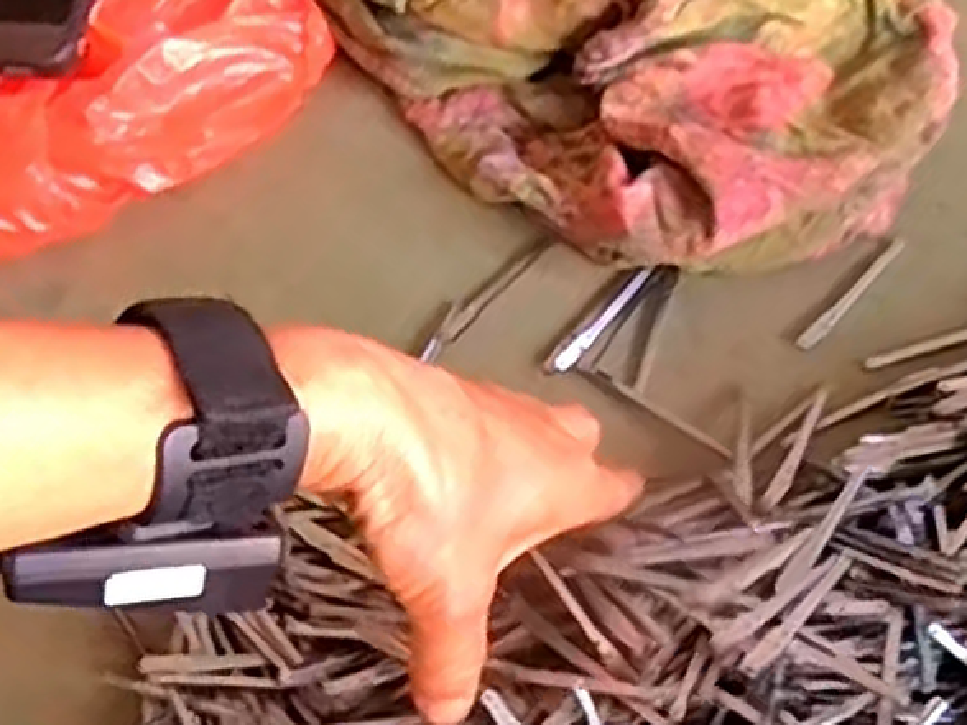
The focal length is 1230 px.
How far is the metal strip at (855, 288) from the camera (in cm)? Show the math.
Opposite edges: (903, 239), (797, 349)
True size ≈ 5.9 cm
Apparent size = √((903 − 797)² + (349 − 239)²) = 153 px
Distance from the camera = focal length × true size / apparent size = 1230 × 5.9 / 153 = 47.4 cm
